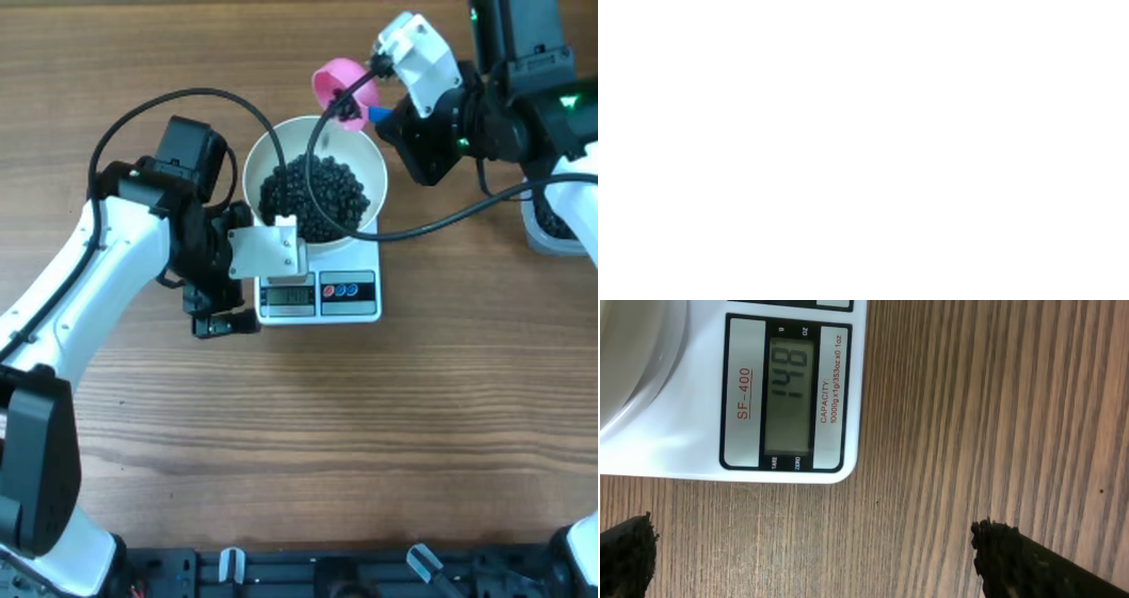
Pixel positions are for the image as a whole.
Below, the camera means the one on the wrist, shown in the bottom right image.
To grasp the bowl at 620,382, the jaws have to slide left.
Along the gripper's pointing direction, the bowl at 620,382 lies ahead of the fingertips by 1.5 centimetres.
